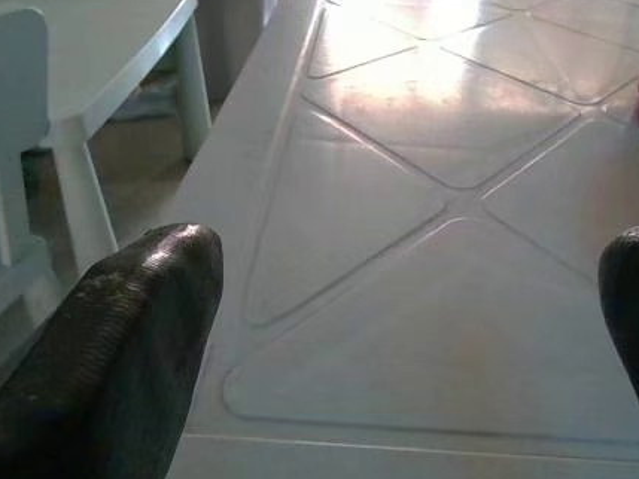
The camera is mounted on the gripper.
Q: What's the camera depth reading for the point at (283, 323)?
Options: 0.31 m | 0.57 m | 0.16 m
A: 0.16 m
Q: Which is at a greater distance from the camera, the point at (528, 378) or the point at (393, 268)?
Options: the point at (528, 378) | the point at (393, 268)
A: the point at (393, 268)
Q: Which sits in front relative to the camera, the point at (309, 49) or the point at (475, 229)?
Options: the point at (309, 49) | the point at (475, 229)
A: the point at (475, 229)
Q: What's the distance to the point at (396, 237) from the camera position?
Options: 0.20 m | 0.11 m | 0.07 m
A: 0.20 m
Q: 0.34 m: is the point at (298, 214) farther than that from the camera?
Options: Yes | No
A: No
Q: Not the pixel distance, the real one: how far is the point at (283, 323) from the point at (393, 268)?
Options: 0.04 m | 0.08 m
A: 0.04 m
